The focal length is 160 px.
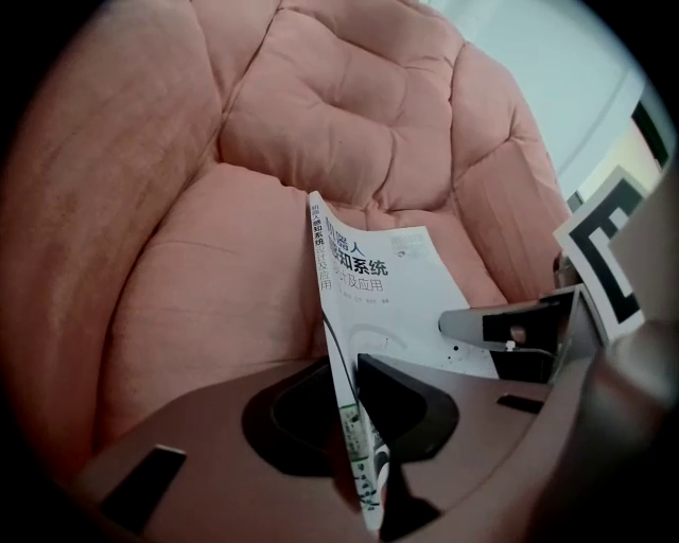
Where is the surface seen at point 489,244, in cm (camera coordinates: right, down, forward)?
(20.9, -3.9, 17.8)

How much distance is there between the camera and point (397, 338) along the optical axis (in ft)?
0.452

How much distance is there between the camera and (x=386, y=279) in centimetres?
16.0

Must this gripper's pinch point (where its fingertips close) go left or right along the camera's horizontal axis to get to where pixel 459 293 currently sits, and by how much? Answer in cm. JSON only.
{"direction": "right", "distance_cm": 12.8}

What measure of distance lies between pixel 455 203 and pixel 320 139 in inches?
9.25

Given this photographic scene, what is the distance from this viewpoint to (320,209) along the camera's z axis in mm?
143

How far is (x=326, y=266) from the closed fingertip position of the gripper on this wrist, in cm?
6.3

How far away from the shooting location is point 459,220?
0.222 metres

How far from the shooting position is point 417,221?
0.706 feet

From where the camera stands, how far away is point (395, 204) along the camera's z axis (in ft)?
0.772

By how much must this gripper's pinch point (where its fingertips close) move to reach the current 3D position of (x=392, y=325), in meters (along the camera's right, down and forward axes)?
(0.039, -0.003, 0.033)

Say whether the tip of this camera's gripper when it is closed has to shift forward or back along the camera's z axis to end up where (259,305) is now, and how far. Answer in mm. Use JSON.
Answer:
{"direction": "back", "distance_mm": 23}

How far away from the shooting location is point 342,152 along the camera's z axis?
0.179m

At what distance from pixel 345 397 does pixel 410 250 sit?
0.162 m

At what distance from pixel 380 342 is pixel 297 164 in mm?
207

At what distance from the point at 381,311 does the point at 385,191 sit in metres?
0.181

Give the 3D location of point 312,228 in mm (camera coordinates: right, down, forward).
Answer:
(-26, -38, 138)

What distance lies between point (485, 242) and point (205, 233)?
308 millimetres

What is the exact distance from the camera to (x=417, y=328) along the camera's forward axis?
0.468 ft

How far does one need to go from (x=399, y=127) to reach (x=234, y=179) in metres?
0.252

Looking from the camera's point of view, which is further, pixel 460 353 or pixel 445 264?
pixel 445 264

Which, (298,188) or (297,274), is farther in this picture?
(298,188)

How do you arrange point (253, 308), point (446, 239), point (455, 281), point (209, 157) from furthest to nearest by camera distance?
point (446, 239) > point (455, 281) > point (209, 157) > point (253, 308)

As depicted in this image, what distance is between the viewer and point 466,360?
0.129 meters

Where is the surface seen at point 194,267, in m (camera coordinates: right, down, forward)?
(-0.079, -0.002, 0.068)

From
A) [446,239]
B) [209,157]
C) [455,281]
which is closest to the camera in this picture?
[209,157]

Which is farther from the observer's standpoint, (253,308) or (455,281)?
(455,281)
